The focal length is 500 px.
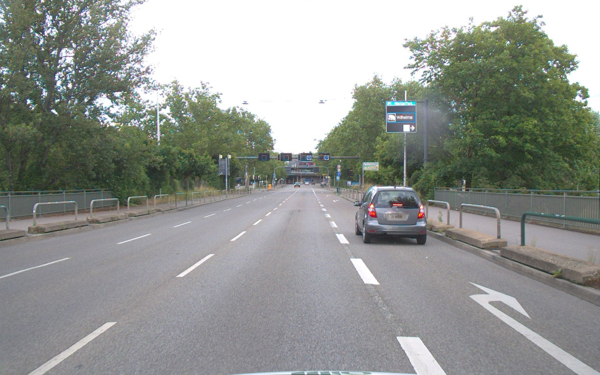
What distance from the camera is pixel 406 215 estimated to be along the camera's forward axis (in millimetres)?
13178

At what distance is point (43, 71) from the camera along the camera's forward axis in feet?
93.2

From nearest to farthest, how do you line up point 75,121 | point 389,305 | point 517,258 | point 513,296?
point 389,305 → point 513,296 → point 517,258 → point 75,121

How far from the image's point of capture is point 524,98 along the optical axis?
32.4m

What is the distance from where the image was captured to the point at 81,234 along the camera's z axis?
17558 millimetres

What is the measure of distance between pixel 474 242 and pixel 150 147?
2609 cm

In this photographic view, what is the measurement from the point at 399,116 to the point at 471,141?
31.5ft

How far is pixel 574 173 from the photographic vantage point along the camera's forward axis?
32.9 meters

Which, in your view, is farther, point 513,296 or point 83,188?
point 83,188

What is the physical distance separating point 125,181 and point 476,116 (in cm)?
2461

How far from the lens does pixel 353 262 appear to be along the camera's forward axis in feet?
34.0

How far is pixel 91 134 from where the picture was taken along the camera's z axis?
31250mm

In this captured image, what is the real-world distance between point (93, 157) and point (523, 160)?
27.2 metres

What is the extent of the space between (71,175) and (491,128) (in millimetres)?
26339

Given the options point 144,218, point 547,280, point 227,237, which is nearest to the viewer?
point 547,280

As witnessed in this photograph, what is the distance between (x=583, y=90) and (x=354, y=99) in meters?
43.2

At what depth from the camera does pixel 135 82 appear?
98.2 ft

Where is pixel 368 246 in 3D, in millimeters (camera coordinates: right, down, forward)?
(1686, 1545, 13283)

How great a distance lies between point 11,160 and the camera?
3369 cm

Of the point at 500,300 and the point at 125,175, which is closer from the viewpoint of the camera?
the point at 500,300

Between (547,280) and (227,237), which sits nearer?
(547,280)

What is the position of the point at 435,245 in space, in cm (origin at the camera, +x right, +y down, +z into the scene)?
(356, 159, 1374)

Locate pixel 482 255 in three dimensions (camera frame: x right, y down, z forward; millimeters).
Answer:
(4151, 1579, 11788)
